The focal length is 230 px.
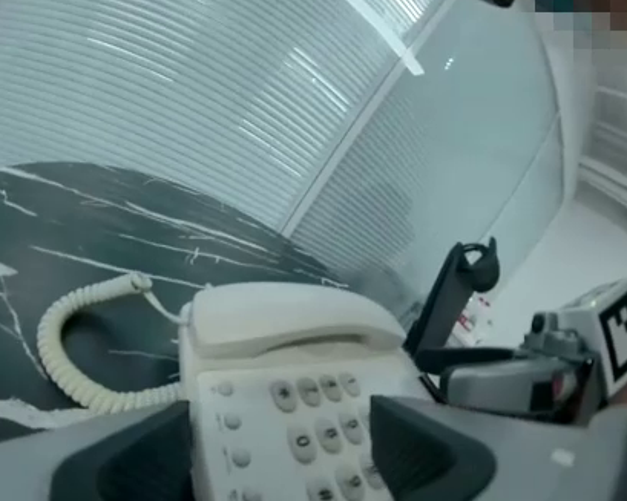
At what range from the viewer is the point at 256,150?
57.5 centimetres

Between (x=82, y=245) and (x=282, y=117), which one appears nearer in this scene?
(x=82, y=245)

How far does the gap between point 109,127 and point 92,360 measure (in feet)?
1.750

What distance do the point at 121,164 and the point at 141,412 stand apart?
58.7 cm

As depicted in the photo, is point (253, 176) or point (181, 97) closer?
point (181, 97)

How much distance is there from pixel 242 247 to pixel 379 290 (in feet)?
2.591

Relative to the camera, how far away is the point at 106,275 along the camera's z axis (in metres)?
0.170

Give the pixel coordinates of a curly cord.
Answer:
(54, 350)

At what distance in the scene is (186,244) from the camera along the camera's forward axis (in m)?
0.309

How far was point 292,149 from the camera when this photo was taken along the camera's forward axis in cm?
61.5

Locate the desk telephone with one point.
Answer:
[287,392]

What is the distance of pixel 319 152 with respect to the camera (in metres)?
0.648

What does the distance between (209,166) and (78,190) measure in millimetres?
323

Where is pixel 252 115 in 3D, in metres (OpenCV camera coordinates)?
(-0.138, -0.338, 0.531)

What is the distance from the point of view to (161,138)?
1.470 ft

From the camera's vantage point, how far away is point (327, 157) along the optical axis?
0.656m

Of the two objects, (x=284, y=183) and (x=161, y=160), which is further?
(x=284, y=183)

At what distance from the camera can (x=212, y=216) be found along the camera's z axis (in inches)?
18.15

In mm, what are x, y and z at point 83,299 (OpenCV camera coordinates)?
(-169, 30, 117)
